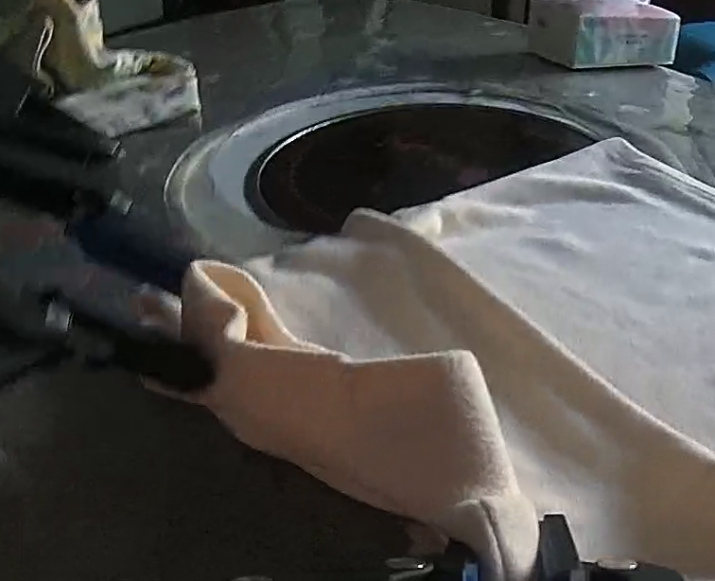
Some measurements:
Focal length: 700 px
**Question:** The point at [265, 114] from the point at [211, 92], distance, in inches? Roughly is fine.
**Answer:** That's roughly 4 inches.

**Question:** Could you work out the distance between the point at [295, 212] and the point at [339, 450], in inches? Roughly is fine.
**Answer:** They're about 9 inches apart.

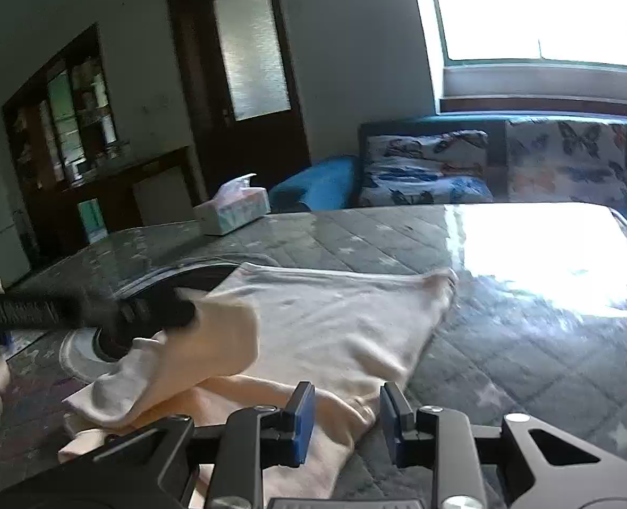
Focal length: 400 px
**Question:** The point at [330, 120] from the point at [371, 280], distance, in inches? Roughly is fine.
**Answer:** That's roughly 74 inches.

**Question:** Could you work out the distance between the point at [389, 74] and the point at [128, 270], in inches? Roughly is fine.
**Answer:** They're about 69 inches apart.

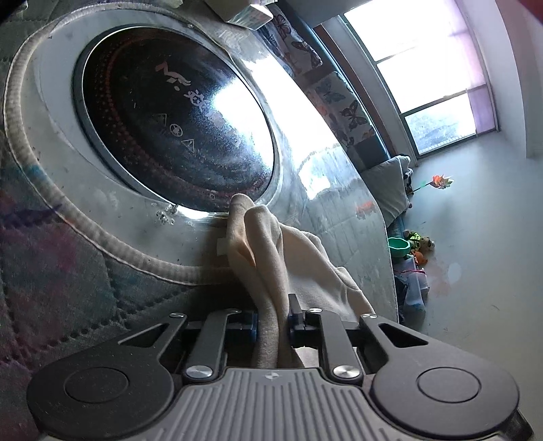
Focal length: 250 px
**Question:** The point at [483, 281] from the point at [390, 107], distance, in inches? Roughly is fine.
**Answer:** That's roughly 77 inches.

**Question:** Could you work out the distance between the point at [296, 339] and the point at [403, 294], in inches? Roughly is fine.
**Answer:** They're about 71 inches apart.

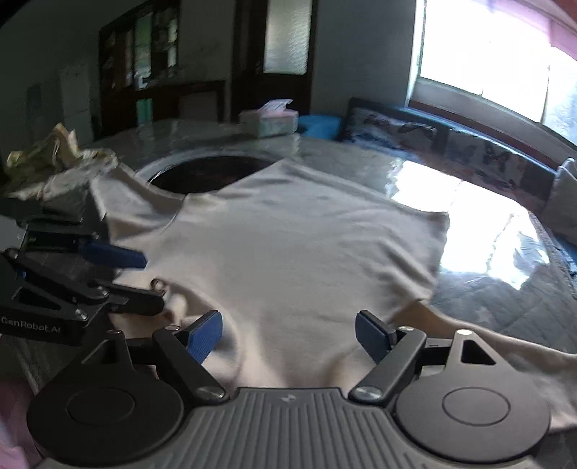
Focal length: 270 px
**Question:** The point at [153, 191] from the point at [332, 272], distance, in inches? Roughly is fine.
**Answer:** That's roughly 10 inches.

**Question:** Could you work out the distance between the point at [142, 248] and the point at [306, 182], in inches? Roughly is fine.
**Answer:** They're about 10 inches apart.

